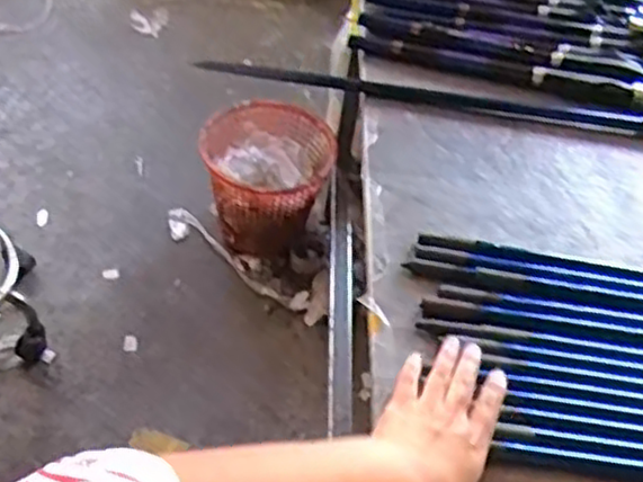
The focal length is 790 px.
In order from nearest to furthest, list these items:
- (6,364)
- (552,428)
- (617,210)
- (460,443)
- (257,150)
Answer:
(460,443) → (552,428) → (617,210) → (6,364) → (257,150)

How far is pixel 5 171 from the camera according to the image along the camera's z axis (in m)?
1.702

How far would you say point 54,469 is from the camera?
31.9 cm

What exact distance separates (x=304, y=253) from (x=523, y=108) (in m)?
0.876

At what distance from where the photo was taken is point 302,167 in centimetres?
166.8

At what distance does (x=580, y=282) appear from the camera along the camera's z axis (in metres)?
0.728

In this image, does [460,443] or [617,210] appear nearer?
[460,443]

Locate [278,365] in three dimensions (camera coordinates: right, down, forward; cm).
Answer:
(-8.3, 24.0, 152.1)

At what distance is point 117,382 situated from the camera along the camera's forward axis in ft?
4.778

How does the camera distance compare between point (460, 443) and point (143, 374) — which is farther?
point (143, 374)

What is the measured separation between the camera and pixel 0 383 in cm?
142.4

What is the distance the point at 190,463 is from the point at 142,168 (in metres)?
1.481

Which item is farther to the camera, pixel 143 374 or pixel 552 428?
pixel 143 374

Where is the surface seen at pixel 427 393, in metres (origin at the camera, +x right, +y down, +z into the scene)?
(0.076, 0.110, 0.572)

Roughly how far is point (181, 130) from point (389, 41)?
41.46 inches

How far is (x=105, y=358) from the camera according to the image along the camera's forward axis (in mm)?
1478

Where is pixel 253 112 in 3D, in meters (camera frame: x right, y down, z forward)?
(-0.140, -0.266, 1.635)

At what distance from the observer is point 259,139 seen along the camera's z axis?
65.04 inches

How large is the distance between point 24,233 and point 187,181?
0.366 metres

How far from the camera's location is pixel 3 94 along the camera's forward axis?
184.3cm

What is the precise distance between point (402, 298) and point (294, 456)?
0.293 m

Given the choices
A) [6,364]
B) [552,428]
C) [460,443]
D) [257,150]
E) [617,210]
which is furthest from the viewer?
[257,150]

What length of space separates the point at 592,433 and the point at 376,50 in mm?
499
